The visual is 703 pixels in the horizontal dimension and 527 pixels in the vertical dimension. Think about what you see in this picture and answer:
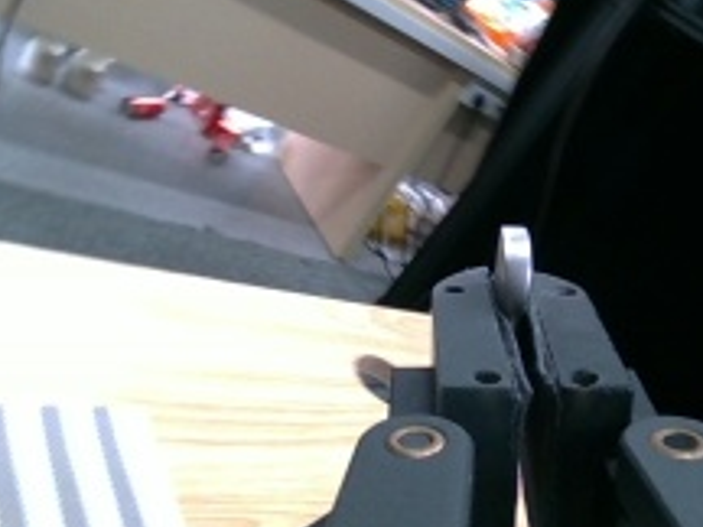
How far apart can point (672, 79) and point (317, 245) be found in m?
1.148

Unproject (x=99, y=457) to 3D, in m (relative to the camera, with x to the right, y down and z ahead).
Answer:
(-0.110, 0.086, 0.325)

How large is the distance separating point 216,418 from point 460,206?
52.13 inches

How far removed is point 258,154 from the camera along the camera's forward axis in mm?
2519

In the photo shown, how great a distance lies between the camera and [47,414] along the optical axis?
0.330 meters

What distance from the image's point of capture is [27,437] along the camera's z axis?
0.316 m

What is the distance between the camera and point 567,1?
150.8 cm

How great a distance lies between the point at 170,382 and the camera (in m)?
0.387

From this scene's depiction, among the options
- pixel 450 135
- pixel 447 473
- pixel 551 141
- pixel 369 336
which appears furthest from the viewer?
pixel 450 135

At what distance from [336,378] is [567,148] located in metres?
1.174

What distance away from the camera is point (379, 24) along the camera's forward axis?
1.735 m

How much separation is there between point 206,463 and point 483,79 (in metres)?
1.733

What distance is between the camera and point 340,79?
71.05 inches

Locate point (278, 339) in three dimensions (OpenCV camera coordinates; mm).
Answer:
(-46, 50, 470)

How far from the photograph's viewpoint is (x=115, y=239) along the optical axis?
1691mm

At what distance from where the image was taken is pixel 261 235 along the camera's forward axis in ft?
6.778

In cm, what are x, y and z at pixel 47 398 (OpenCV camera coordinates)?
(-13.7, 6.2, 33.8)

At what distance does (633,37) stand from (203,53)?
36.59 inches

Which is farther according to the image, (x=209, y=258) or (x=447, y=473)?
(x=209, y=258)

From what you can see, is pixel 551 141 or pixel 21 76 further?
pixel 21 76

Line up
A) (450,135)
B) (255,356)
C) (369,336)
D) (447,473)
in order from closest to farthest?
1. (447,473)
2. (255,356)
3. (369,336)
4. (450,135)

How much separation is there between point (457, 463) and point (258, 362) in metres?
0.382

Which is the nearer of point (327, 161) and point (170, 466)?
point (170, 466)
